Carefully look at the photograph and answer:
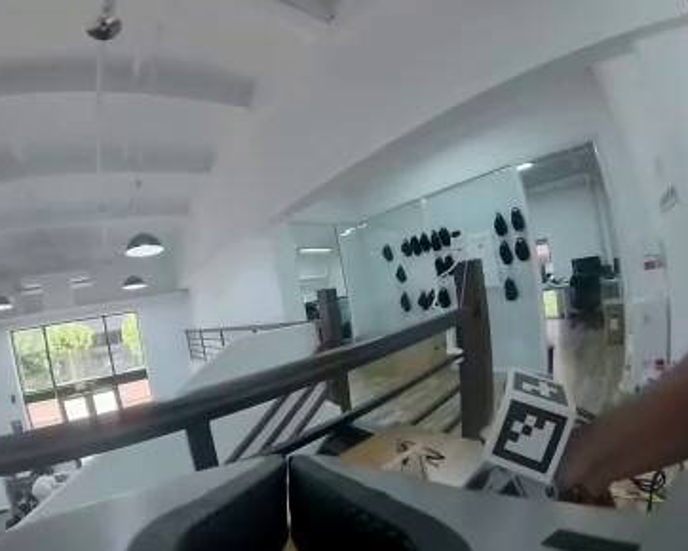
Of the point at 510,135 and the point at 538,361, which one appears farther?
the point at 538,361

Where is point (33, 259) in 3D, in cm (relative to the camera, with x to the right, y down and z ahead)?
(-556.8, -53.3, 343.9)

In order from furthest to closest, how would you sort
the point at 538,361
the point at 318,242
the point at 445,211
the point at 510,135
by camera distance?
the point at 318,242 → the point at 445,211 → the point at 538,361 → the point at 510,135

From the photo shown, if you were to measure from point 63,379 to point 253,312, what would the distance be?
4.336 m

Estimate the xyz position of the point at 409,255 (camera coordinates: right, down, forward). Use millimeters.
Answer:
(937, -291, 4195)

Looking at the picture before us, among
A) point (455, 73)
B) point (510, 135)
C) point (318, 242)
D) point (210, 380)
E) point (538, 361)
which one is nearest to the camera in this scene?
point (455, 73)

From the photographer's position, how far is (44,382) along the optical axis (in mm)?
3496

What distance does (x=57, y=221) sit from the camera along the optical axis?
129.77 inches

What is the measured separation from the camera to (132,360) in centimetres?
475.9

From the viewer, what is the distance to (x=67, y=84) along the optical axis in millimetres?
1730

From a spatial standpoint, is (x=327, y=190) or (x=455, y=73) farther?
(x=327, y=190)

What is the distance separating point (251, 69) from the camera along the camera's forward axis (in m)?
2.750

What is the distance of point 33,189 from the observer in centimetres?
263.2

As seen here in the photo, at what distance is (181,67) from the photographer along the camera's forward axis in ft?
7.731

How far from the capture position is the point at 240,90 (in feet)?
9.867

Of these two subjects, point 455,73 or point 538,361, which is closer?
point 455,73

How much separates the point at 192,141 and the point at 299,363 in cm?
404.6

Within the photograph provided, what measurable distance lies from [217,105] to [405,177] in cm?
241.0

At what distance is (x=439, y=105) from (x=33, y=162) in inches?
178.18

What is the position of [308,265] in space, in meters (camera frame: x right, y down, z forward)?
(-0.542, -0.171, 4.507)

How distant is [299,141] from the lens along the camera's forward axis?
269.9 cm

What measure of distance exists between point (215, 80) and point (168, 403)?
3.473 m

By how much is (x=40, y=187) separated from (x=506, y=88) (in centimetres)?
529.8
